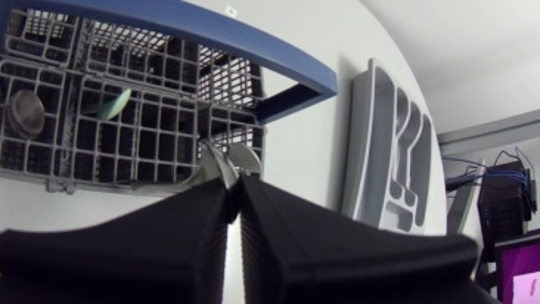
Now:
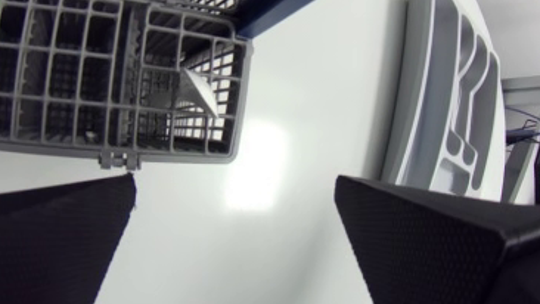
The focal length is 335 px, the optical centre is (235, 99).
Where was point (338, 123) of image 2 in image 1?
[304, 179]
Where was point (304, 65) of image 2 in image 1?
[278, 137]
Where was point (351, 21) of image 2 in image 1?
hidden
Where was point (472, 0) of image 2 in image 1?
[407, 71]
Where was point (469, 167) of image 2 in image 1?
[411, 208]
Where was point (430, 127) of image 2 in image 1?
[375, 178]
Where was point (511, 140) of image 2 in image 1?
[453, 187]
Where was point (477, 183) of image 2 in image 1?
[420, 221]
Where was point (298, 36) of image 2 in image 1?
hidden
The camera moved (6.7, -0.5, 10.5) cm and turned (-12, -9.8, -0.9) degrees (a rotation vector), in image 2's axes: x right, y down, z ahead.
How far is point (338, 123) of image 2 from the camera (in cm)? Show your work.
Match in image 1: (304, 179)
Lens distortion: small
Corrected for the turn = (304, 179) rotated by (12, 9.8, 0.9) degrees = (363, 111)
Shift in x = 363 - 338 = 25 px
Pixels from centre = 363 - 235 = 128 px
Depth = (focal length × move right - pixels from centre × move ahead) / shift = (335 × 6.7 - 128 × 10.5) / 25 = (2244.5 - 1344) / 25 = 900.5 / 25 = 36.0 cm
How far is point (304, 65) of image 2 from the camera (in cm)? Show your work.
Match in image 1: (278, 137)
Lens distortion: small
Corrected for the turn = (278, 137) rotated by (12, 9.8, 0.9) degrees = (338, 68)
Shift in x = 338 - 304 = 34 px
Pixels from centre = 338 - 235 = 103 px
Depth = (focal length × move right - pixels from centre × move ahead) / shift = (335 × 6.7 - 103 × 10.5) / 34 = (2244.5 - 1081.5) / 34 = 1163 / 34 = 34.2 cm
